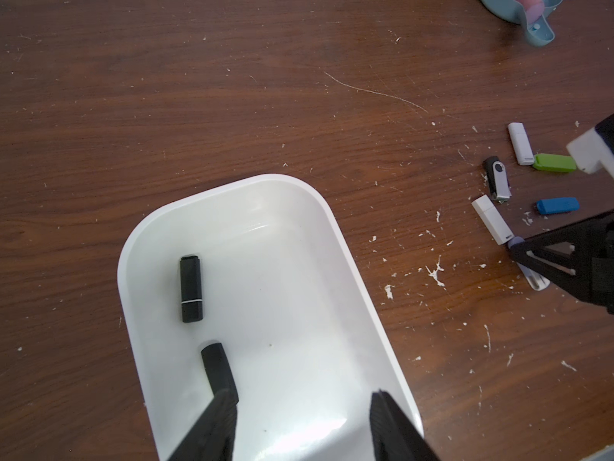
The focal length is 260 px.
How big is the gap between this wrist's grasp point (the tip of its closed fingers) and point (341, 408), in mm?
169

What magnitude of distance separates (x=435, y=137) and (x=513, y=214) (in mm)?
130

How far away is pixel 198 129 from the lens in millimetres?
297

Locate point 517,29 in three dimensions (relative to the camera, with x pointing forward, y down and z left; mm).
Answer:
(434, -301, -337)

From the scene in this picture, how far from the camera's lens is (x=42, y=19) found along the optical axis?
31.4cm

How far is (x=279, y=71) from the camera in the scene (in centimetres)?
33.9

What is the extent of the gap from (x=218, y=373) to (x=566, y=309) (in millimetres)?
384

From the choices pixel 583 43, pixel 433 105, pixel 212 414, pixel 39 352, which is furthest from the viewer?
pixel 583 43

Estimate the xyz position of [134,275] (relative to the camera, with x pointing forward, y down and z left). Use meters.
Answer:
(0.188, 0.032, 0.128)

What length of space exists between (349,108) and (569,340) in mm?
356

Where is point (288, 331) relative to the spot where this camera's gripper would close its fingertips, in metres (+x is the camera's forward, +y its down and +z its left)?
(0.149, 0.035, 0.017)

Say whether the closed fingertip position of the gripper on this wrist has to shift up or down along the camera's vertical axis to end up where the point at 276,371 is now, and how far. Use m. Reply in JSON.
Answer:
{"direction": "down", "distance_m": 0.065}

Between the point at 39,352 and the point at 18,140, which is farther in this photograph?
the point at 18,140

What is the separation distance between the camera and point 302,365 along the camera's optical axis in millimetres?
234

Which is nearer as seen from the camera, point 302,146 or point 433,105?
point 302,146

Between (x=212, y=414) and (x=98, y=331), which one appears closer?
(x=212, y=414)

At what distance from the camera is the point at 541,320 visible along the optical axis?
0.937 ft

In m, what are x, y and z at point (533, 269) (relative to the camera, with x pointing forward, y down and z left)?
(0.274, 0.039, -0.241)

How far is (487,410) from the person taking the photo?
248mm

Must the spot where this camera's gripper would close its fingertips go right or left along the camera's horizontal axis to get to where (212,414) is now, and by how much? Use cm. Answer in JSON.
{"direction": "left", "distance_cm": 2.8}

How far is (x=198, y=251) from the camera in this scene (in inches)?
9.94

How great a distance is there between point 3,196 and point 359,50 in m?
0.434

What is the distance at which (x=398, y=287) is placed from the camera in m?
0.272

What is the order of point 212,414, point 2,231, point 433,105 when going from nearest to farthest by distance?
point 212,414
point 2,231
point 433,105

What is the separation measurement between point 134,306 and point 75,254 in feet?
0.397

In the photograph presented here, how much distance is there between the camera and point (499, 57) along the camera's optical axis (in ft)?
1.341

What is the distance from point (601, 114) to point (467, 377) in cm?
44.3
